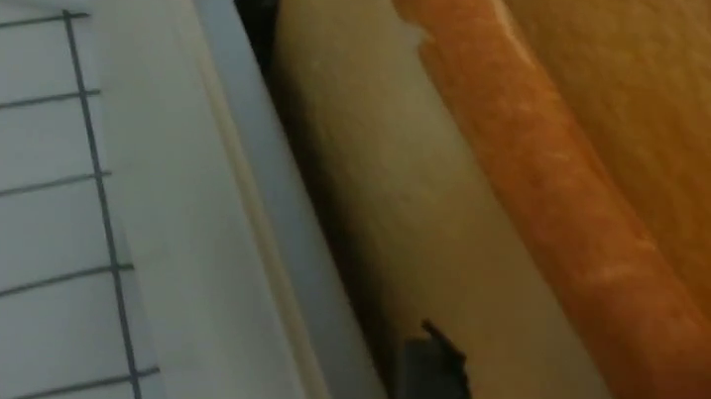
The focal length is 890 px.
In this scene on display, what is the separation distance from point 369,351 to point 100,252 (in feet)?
0.623

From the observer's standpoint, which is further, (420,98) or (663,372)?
(420,98)

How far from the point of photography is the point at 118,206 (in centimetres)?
32.9

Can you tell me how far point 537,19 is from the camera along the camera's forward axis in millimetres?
173

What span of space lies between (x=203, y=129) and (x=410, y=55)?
51 mm

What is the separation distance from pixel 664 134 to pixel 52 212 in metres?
0.239

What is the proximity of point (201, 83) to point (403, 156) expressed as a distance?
0.047m

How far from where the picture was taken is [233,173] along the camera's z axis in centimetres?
16.1

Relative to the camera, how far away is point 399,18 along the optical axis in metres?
0.135

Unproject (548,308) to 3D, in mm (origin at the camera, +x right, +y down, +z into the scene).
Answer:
(24, 14, 116)

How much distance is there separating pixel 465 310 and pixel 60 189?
23.3cm

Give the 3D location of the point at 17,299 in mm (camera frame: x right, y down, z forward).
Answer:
(-118, 35, 307)

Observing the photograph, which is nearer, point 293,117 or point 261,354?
point 261,354

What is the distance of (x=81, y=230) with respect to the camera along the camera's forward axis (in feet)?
1.061

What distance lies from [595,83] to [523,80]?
4.0 cm

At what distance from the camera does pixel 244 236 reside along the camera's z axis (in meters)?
0.157

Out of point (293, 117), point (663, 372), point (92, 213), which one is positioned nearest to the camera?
point (663, 372)

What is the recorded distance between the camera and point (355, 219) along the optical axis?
16.5 cm

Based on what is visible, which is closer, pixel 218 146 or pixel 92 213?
pixel 218 146

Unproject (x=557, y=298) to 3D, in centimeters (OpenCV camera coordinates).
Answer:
(2.5, 1.2, 11.4)

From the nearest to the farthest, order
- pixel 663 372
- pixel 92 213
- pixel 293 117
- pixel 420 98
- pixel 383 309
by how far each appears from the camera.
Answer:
1. pixel 663 372
2. pixel 420 98
3. pixel 383 309
4. pixel 293 117
5. pixel 92 213

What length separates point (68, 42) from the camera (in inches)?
14.24

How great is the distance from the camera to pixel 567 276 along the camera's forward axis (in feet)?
0.374
